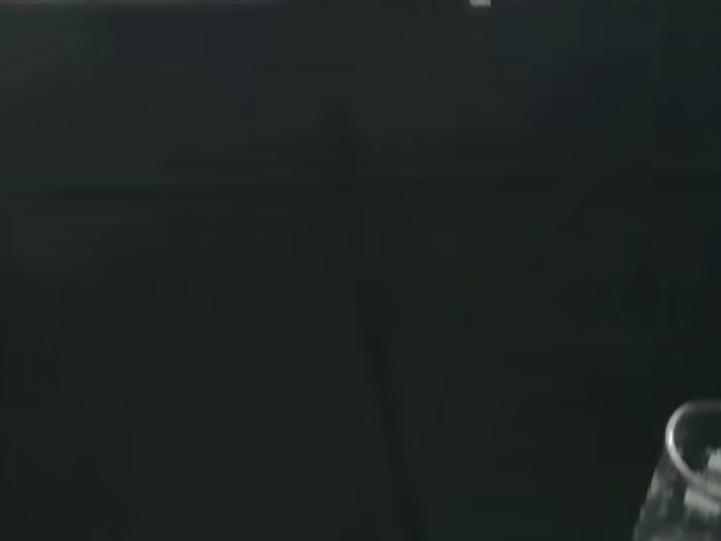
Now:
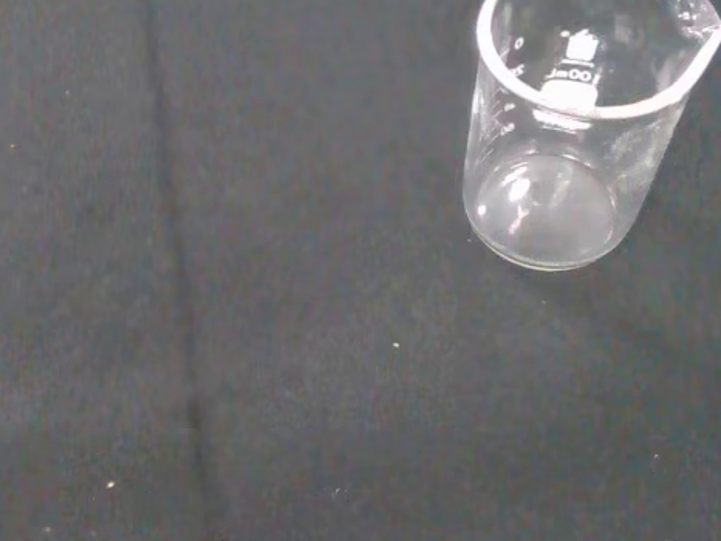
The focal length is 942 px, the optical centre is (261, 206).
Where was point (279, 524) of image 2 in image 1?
out of view
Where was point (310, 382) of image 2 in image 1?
out of view
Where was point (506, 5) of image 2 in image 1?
[683, 427]
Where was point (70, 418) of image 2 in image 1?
out of view
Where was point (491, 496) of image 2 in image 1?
out of view
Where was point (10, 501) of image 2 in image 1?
out of view
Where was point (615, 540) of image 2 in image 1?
out of view
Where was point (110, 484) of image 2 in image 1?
out of view
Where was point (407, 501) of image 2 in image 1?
out of view
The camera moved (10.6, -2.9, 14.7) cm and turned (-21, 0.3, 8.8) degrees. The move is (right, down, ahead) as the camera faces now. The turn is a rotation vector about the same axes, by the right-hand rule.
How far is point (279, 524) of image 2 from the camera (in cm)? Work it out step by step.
Match in image 1: out of view, so can't triangulate
Depth by eye ≈ 24.9 cm
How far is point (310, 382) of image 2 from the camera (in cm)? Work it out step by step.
Match in image 1: out of view, so can't triangulate
Depth by eye ≈ 27.0 cm
